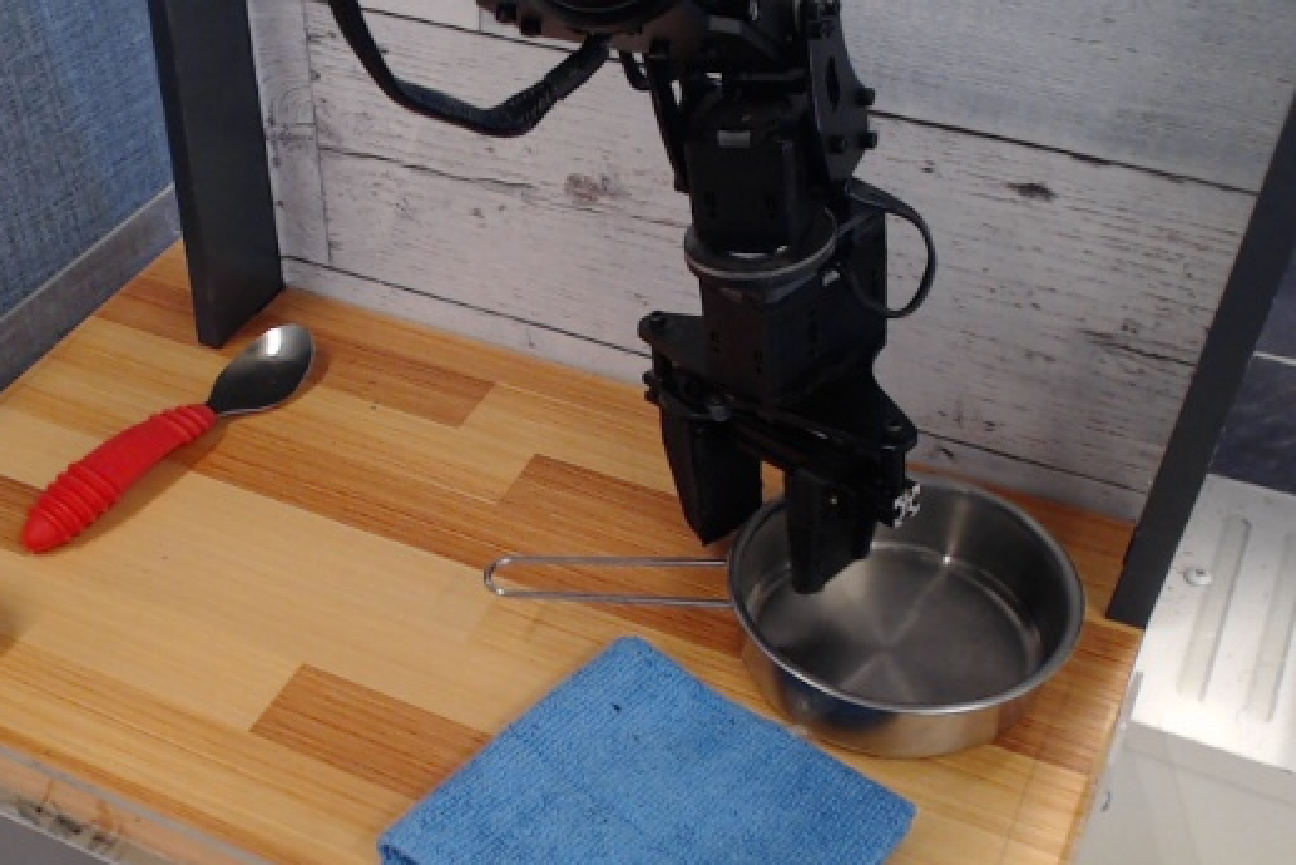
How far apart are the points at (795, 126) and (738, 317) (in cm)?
5.6
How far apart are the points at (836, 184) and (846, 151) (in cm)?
1.0
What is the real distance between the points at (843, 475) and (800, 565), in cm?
3.7
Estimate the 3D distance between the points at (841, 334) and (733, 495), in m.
0.075
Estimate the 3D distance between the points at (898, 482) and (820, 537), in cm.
2.9
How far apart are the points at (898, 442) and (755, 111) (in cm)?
9.3
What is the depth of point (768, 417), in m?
0.451
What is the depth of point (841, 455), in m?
0.421
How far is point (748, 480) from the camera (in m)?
0.489
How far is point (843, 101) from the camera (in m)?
0.382
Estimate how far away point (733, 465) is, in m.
0.480
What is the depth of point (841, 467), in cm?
42.2
